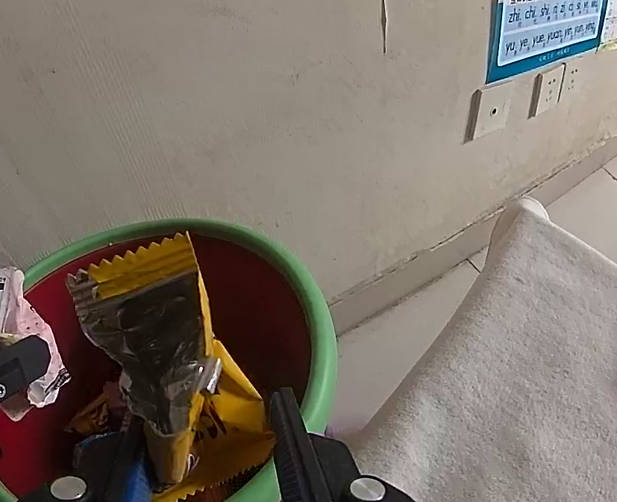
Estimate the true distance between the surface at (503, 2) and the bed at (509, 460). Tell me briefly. Roughly 55.1 cm in a straight line.
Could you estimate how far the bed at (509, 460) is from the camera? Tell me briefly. 23.3 cm or so.
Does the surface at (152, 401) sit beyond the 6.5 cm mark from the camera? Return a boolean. true
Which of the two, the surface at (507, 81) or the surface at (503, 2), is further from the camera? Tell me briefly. The surface at (507, 81), I'd say.
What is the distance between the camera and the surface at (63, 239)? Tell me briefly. 39.6 cm, roughly.
